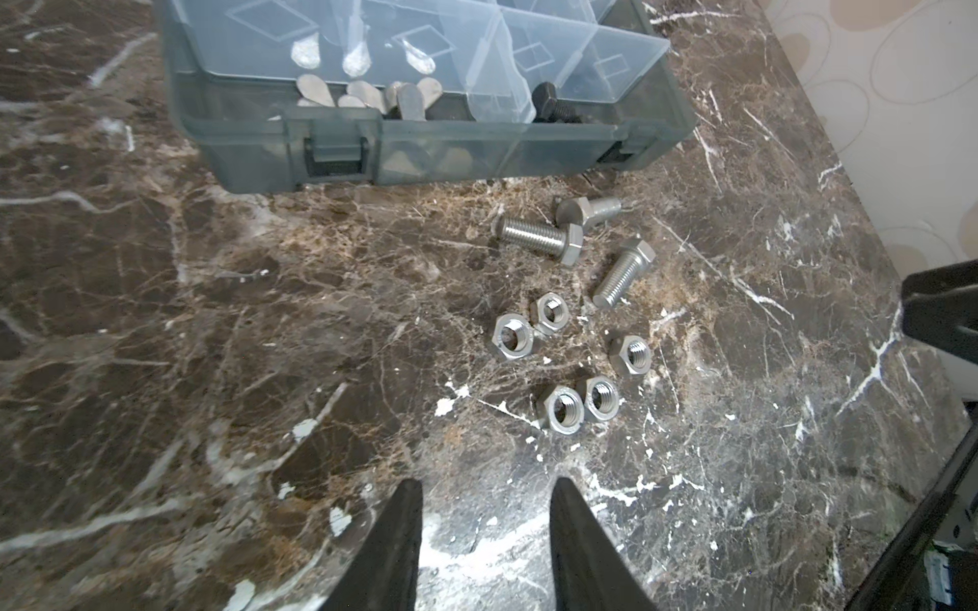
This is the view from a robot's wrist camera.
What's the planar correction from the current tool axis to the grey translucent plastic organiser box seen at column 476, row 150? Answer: Left by 5 mm, up by 73 mm
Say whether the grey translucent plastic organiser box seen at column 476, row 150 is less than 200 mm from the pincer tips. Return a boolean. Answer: True
